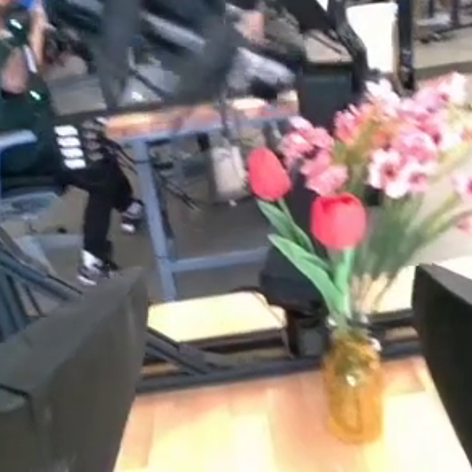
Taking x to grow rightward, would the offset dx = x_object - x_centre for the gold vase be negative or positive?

Positive.

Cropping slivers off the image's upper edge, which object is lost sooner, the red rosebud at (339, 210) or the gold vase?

The red rosebud.

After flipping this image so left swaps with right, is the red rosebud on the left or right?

Left.

